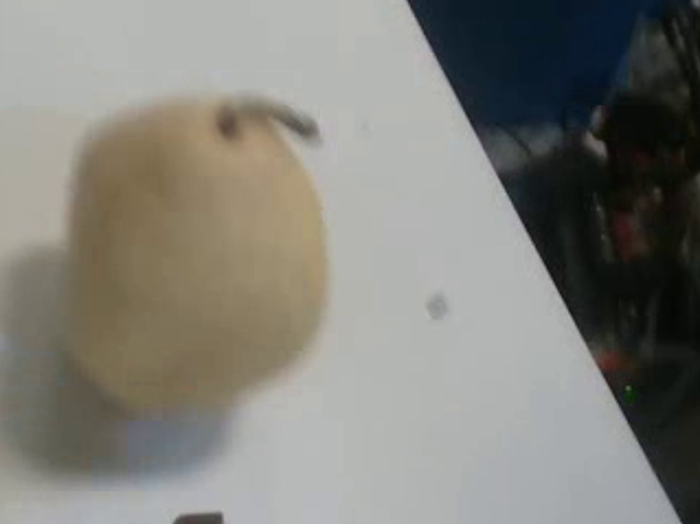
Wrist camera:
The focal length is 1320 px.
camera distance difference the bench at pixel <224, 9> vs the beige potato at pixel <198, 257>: 143mm
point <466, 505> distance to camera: 385mm
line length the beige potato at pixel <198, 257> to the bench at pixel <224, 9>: 166mm
